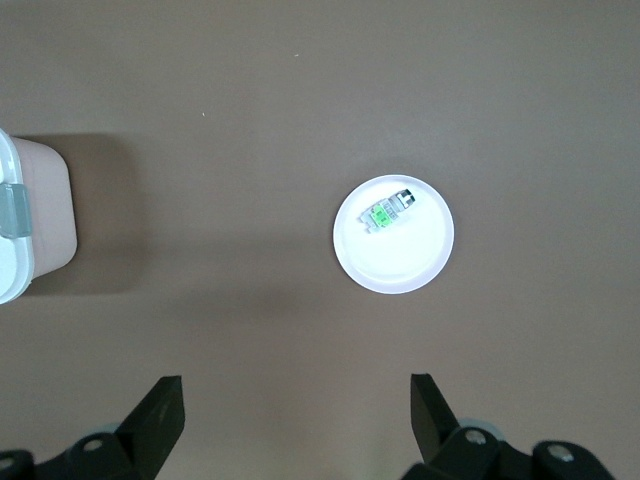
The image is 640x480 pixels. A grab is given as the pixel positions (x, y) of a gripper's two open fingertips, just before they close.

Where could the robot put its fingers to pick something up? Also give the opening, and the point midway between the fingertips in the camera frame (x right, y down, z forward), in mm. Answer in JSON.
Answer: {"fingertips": [[375, 173], [384, 231]], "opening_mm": 90, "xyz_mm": [88, -60, 595]}

